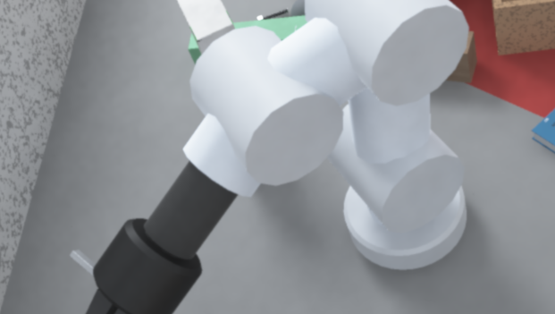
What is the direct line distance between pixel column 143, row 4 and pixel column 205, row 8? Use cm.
Roughly 31.7 cm
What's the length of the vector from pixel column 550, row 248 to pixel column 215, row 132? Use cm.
Roughly 35.9 cm
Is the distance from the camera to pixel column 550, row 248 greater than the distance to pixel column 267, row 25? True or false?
False
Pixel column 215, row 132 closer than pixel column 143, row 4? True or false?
True
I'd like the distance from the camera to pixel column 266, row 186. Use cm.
Roughly 102.8 cm
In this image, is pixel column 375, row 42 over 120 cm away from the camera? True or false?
False
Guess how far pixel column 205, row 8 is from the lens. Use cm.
Roughly 96.7 cm
